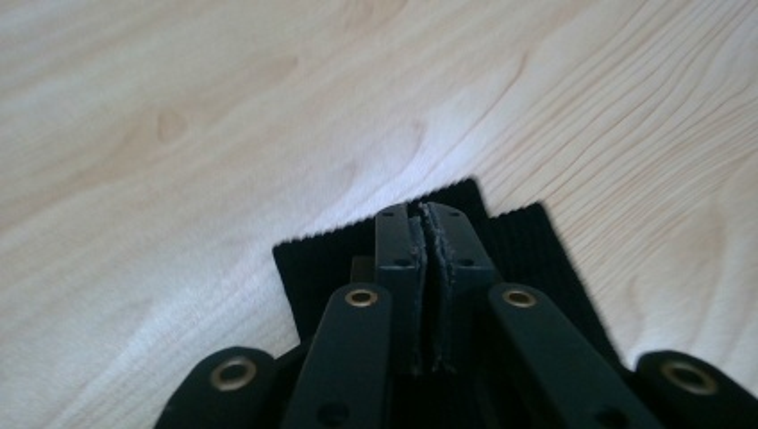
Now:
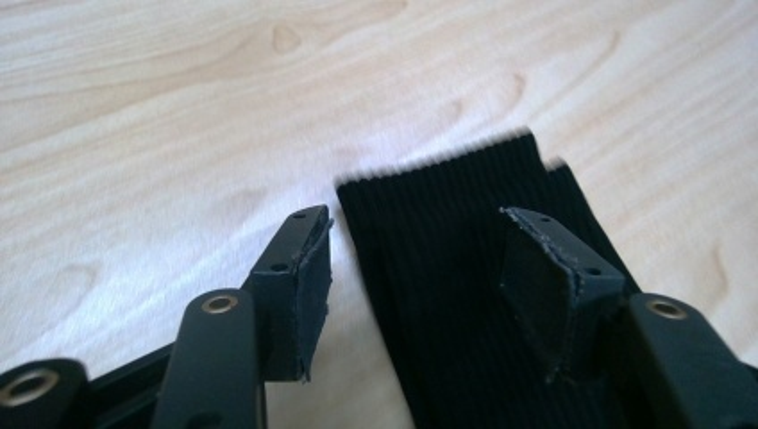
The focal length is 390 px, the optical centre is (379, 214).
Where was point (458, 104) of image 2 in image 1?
[352, 167]
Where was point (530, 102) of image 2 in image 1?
[431, 151]
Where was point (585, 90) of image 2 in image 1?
[490, 125]
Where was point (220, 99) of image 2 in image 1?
[105, 204]
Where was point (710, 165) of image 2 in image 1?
[626, 188]
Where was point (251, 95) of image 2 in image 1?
[136, 195]
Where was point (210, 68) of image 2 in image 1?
[93, 172]
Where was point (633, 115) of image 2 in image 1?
[542, 145]
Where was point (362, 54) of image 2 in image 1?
[250, 128]
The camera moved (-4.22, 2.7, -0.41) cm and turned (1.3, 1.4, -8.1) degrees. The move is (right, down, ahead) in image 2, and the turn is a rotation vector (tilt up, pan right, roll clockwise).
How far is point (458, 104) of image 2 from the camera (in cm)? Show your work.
Same point in image 1: (352, 167)
Lens distortion: small
Without the rotation = (352, 167) rotated by (-1.3, -1.4, 8.1) degrees = (349, 172)
Disparity in x = 349 − 458 = -109 px
Pixels from centre = 349 − 379 = -30 px
Depth = (focal length × move right − pixels from centre × move ahead) ÷ disparity = (390 × (-4.22) − (-30) × (-0.41)) ÷ (-109) = (-1645.8 − 12.3) ÷ (-109) = -1658.1 ÷ (-109) = 15.2 cm
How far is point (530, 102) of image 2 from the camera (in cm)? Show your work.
Same point in image 1: (431, 151)
Lens distortion: small
Without the rotation = (431, 151) rotated by (-1.3, -1.4, 8.1) degrees = (429, 167)
Disparity in x = 429 − 530 = -101 px
Pixels from centre = 429 − 379 = 50 px
Depth = (focal length × move right − pixels from centre × move ahead) ÷ disparity = (390 × (-4.22) − 50 × (-0.41)) ÷ (-101) = (-1645.8 − (-20.5)) ÷ (-101) = -1625.3 ÷ (-101) = 16.1 cm
